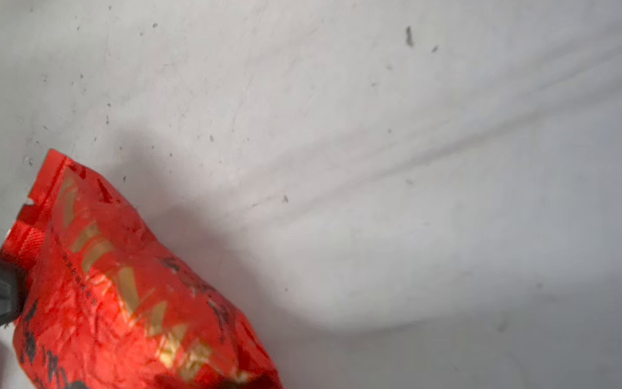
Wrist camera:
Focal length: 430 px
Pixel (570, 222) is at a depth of 9 centimeters.
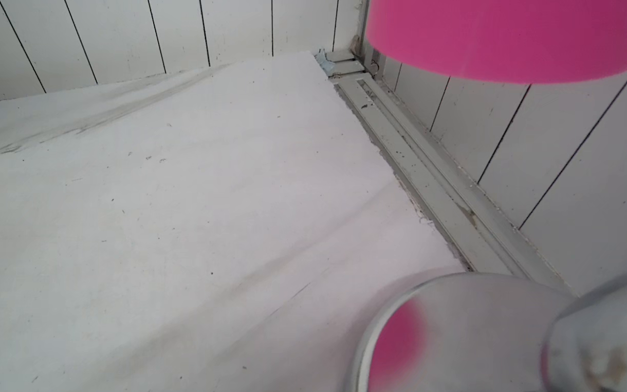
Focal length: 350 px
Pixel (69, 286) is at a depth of 19 centimeters.
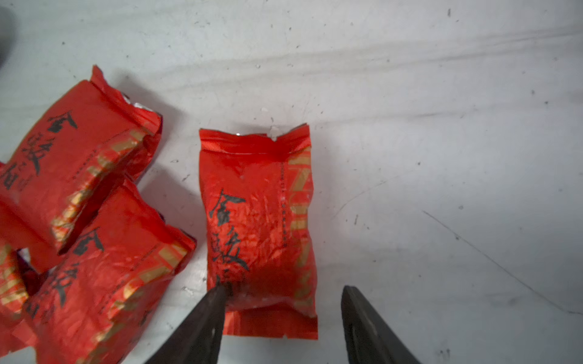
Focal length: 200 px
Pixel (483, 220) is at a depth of 11 centimeters.
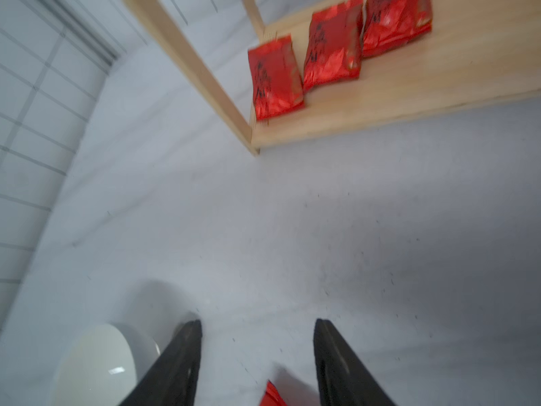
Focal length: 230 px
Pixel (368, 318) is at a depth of 18 centimeters.
